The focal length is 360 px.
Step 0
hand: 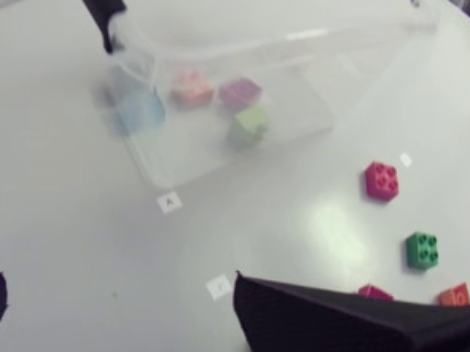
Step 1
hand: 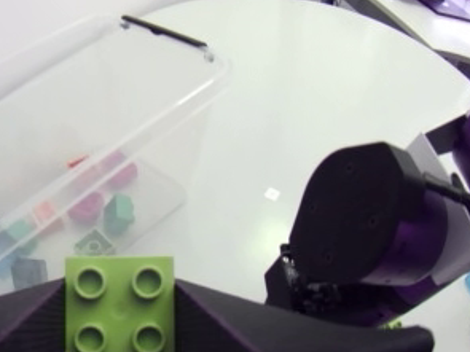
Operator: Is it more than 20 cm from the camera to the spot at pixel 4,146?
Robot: Yep
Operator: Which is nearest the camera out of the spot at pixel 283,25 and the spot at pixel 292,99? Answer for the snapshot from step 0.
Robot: spot at pixel 292,99
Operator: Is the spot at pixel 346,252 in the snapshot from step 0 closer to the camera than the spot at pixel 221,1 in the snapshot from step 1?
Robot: Yep
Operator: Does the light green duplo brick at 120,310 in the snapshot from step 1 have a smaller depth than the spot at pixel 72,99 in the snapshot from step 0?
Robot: Yep
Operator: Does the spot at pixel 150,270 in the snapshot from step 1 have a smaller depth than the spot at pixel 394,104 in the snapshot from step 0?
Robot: Yep
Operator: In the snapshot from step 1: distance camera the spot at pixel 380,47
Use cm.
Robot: 78.9
